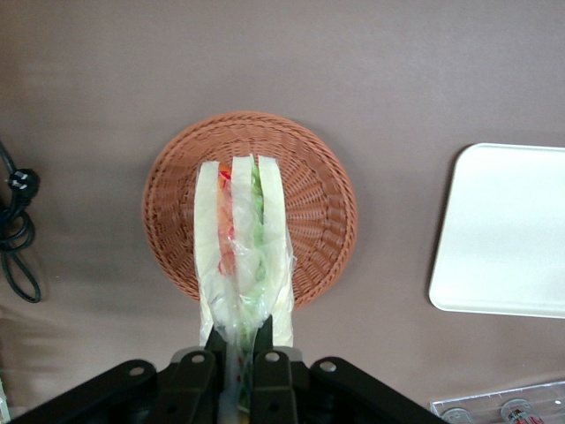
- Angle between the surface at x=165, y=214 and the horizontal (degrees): 60
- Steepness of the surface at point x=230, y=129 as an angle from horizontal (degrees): 60
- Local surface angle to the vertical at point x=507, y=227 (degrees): 90
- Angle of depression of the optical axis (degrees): 73
